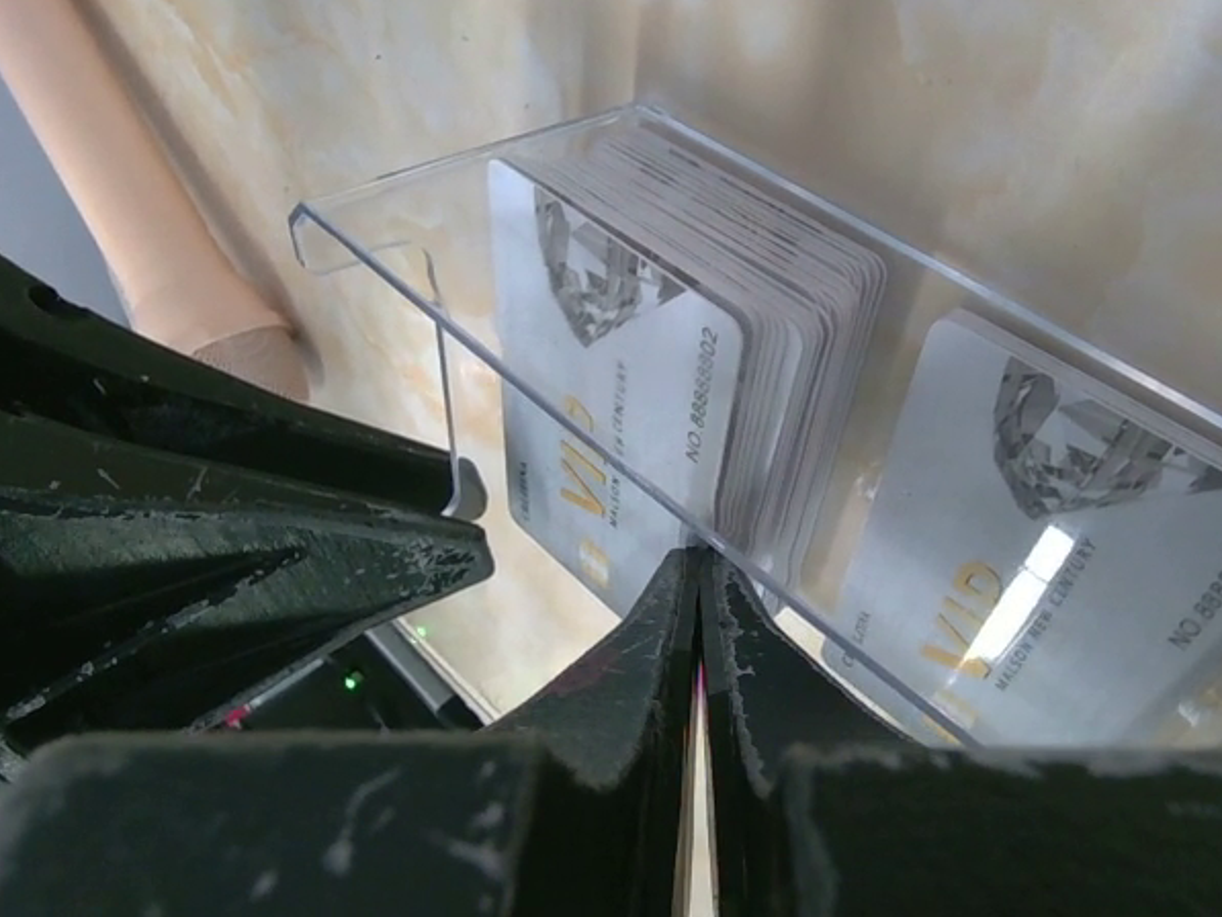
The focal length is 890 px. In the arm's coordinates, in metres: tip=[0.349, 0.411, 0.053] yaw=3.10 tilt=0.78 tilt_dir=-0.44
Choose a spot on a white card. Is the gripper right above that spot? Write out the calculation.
White card: at (1083, 549)
Going straight down, the gripper lands at: (794, 492)
Gap right in the image: about 0.052 m
Gap up in the image: about 0.019 m (measured parallel to the ground, though from here the point appears below the landing spot)
Image right, in the arm's axes = (cos(yaw), sin(yaw)) = (cos(3.10), sin(3.10)) = (-0.999, 0.042)
Image up, in the arm's axes = (-sin(yaw), cos(yaw)) = (-0.042, -0.999)
Move = gap right * image right + gap up * image up = 0.052 * (-0.999, 0.042) + 0.019 * (-0.042, -0.999) = (-0.053, -0.017) m
Target = tip + move = (0.349, 0.411) + (-0.053, -0.017) = (0.296, 0.394) m
Length of the move = sqrt((-0.053)^2 + (-0.017)^2) = 0.056 m
Lined up (within 0.02 m)? 0.056 >= 0.02, so no
